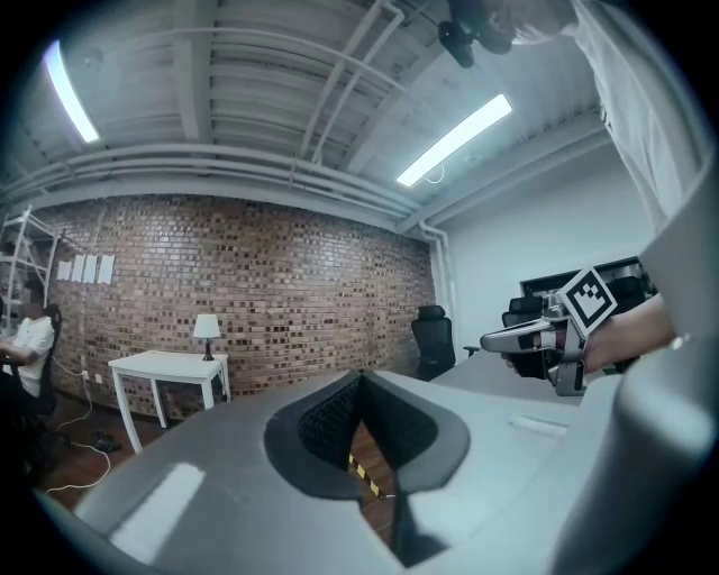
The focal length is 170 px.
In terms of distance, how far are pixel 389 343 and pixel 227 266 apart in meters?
2.077

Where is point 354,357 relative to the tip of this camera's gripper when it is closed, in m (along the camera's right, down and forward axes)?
(-0.056, 0.780, 1.785)

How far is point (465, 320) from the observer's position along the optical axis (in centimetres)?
228.3

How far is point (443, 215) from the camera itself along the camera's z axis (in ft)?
7.087

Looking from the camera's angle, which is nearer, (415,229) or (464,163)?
(464,163)

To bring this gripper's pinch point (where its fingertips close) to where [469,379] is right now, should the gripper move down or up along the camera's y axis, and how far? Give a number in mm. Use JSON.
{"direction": "down", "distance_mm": 415}

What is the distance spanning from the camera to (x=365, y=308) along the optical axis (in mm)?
2087

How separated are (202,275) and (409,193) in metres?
2.912

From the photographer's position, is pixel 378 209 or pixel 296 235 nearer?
pixel 296 235

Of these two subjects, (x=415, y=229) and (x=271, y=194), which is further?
(x=415, y=229)

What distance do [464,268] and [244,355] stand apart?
300.3cm

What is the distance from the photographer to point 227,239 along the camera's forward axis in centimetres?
141.9

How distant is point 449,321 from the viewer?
1838 mm

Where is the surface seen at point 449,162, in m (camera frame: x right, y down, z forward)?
(1.193, -1.629, 1.763)

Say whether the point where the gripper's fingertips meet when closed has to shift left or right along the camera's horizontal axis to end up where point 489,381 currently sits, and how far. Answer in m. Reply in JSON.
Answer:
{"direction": "right", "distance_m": 0.615}

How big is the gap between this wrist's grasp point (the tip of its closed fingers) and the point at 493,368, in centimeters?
106.3

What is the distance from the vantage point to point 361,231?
7.435 feet

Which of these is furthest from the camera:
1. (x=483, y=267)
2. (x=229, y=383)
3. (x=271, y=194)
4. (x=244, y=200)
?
(x=483, y=267)

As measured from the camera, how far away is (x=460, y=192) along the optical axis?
171.2 cm

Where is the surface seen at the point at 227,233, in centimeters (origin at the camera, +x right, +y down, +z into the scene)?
(-132.8, -54.5, 142.6)

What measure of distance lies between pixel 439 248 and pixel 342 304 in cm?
183.4

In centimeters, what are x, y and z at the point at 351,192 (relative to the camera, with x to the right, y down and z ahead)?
(-8.8, -110.9, 184.4)

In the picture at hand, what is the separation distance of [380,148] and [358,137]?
0.335 metres

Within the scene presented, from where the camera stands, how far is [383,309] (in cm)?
222.5

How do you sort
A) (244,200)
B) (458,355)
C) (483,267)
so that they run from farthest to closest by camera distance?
(458,355), (483,267), (244,200)

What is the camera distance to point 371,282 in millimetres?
2197

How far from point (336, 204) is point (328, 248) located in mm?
668
